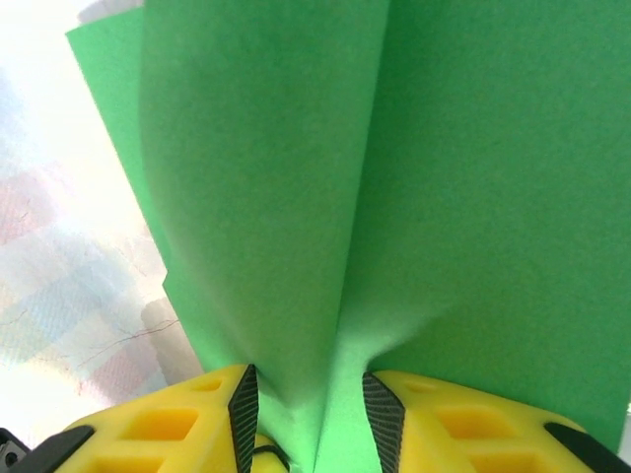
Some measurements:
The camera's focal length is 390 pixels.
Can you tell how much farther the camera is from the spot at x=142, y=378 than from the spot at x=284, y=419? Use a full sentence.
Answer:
The depth of the spot at x=142, y=378 exceeds that of the spot at x=284, y=419 by 4 centimeters.
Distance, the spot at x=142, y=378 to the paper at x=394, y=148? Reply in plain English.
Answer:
Straight-line distance, the spot at x=142, y=378 to the paper at x=394, y=148: 14 centimeters.
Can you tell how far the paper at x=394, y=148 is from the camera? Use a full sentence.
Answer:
From the viewpoint of this photo, the paper at x=394, y=148 is 6 centimeters away.
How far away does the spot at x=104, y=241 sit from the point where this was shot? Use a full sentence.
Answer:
The depth of the spot at x=104, y=241 is 11 centimeters.
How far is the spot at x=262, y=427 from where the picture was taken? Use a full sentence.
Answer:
The spot at x=262, y=427 lies at roughly 11 centimeters from the camera.
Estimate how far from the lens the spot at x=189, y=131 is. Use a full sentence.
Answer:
In camera coordinates, the spot at x=189, y=131 has a depth of 7 centimeters.
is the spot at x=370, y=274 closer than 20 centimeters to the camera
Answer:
Yes.
